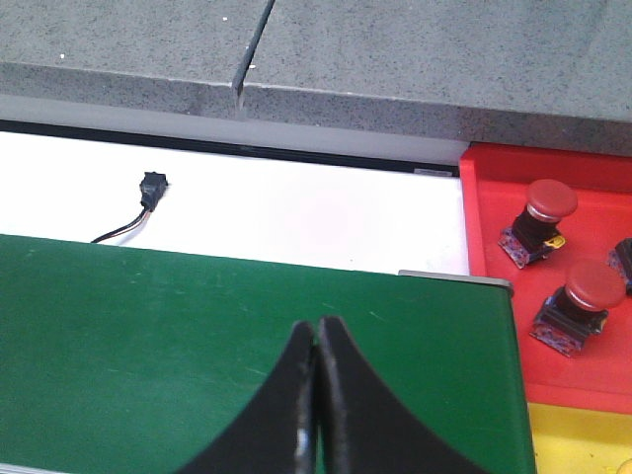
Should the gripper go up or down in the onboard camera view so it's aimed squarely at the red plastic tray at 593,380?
Down.
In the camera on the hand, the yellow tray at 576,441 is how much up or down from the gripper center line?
Down by 18.5 centimetres.
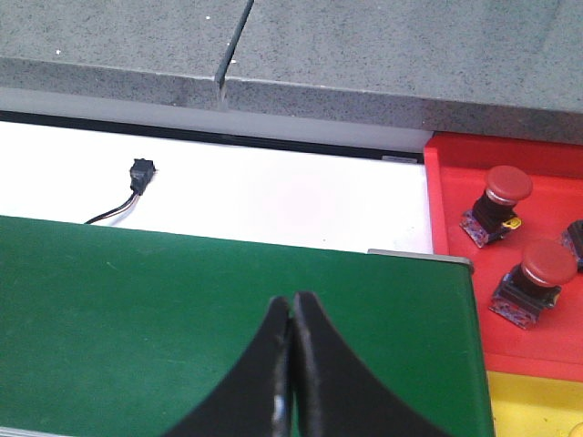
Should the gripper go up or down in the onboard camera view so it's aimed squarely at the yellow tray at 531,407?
Down.
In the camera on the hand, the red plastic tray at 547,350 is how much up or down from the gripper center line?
Down by 16.4 centimetres.
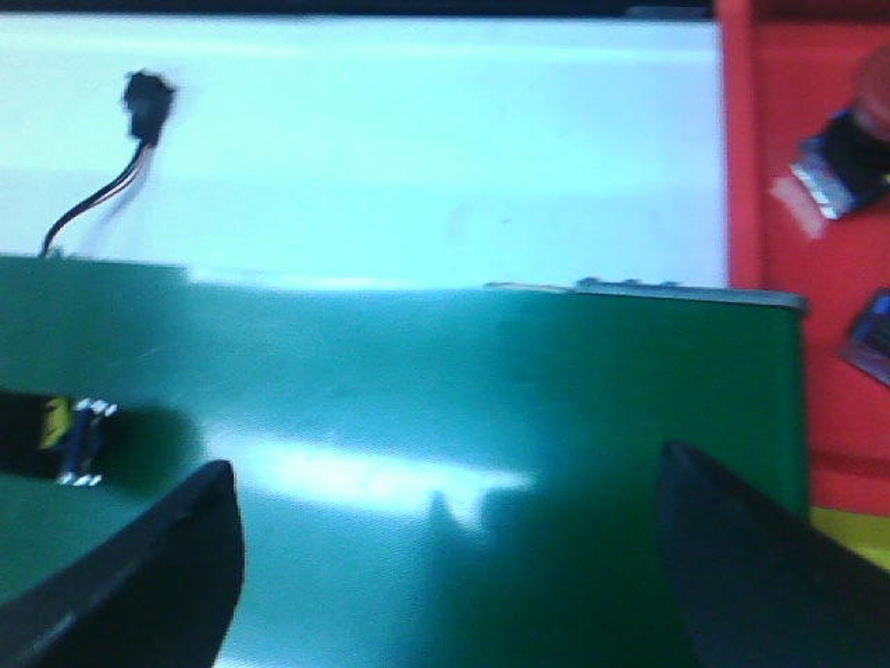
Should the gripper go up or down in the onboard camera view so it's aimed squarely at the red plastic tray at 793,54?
Up.
